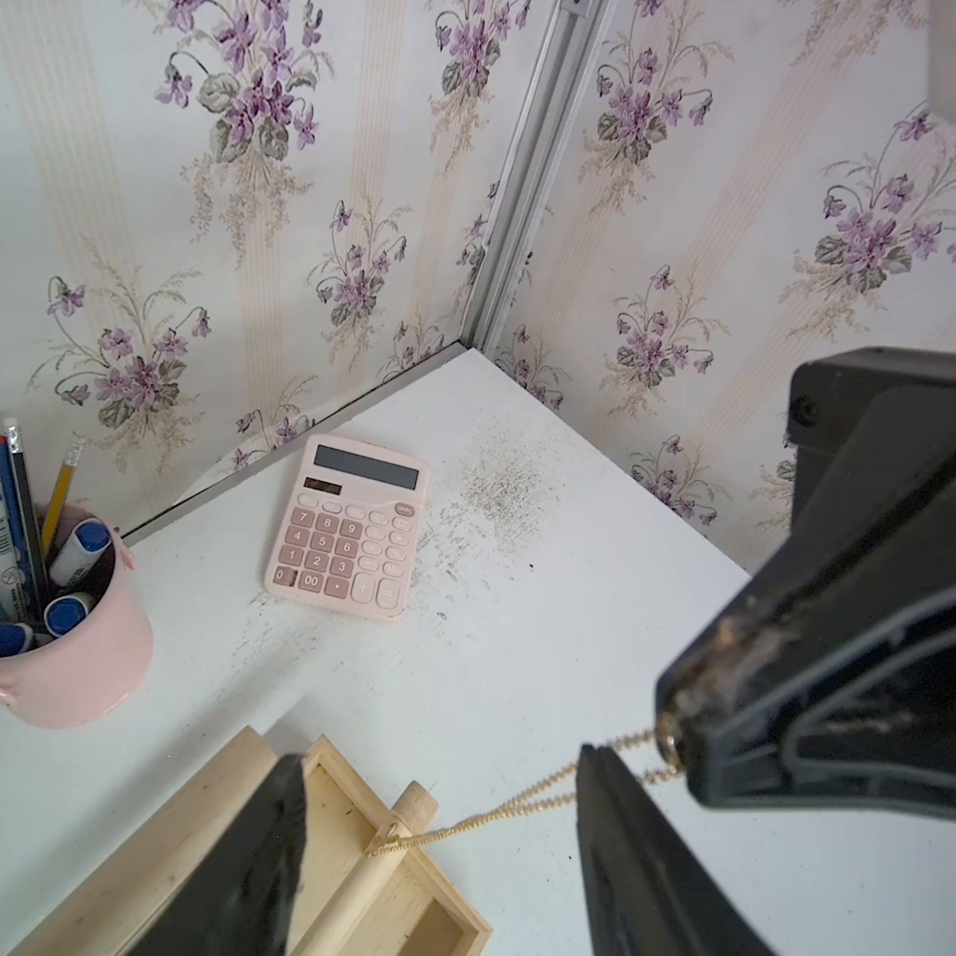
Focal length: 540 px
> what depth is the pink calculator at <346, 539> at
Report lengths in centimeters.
That's 47.0 centimeters.
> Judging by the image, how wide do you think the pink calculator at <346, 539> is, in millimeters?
Just about 117 millimeters.
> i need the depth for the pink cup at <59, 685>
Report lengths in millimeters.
About 308 millimeters from the camera.
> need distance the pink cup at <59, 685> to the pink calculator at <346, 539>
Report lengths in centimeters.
It comes to 21.8 centimeters.
